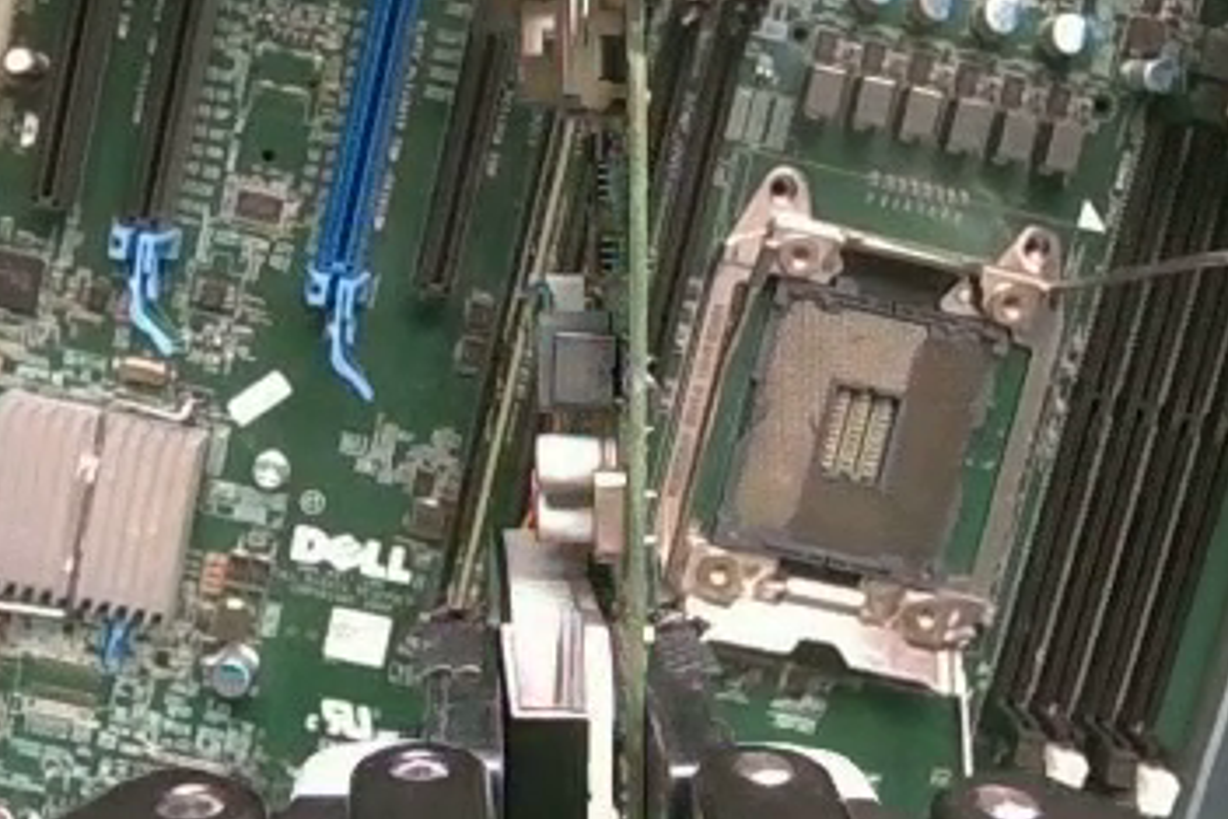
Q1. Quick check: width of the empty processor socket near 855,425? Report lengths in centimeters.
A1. 4.8 cm

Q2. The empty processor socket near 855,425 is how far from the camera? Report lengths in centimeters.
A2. 29.5 cm

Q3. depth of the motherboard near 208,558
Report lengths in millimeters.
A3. 297 mm

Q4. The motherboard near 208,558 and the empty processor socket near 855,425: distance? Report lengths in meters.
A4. 0.142 m

